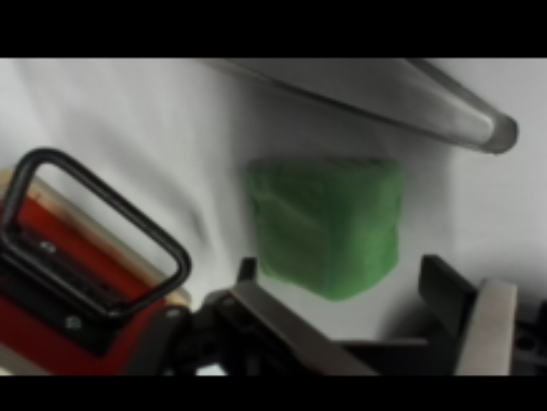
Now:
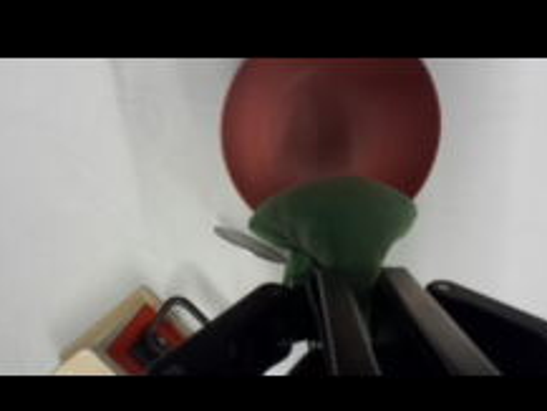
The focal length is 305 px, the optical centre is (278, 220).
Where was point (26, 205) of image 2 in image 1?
out of view
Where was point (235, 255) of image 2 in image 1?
[164, 83]
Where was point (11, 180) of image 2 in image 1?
out of view
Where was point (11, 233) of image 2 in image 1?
out of view
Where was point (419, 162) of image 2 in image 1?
out of view
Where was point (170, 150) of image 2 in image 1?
out of view
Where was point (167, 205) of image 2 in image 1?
out of view
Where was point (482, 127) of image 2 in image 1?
out of view
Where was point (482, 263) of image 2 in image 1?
out of view
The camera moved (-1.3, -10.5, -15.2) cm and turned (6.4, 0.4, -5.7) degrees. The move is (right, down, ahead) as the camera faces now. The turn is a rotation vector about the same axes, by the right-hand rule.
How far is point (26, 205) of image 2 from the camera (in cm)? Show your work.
Same point in image 1: out of view, so can't triangulate
Depth ≈ 33.2 cm
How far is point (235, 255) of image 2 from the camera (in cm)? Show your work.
Same point in image 1: (164, 83)
Lens distortion: small
With the camera's turn undone = (164, 83) rotated by (-6.4, -0.4, 5.7) degrees = (179, 112)
Disparity in y = 112 - 255 = -143 px
Pixels from centre = 112 - 220 = -108 px
Depth = (focal length * move down - pixels from centre * move ahead) / disparity = (305 * (-10.5) - (-108) * (-15.2)) / (-143) = (-3202.5 - 1641.6) / (-143) = -4844.1 / (-143) = 33.9 cm
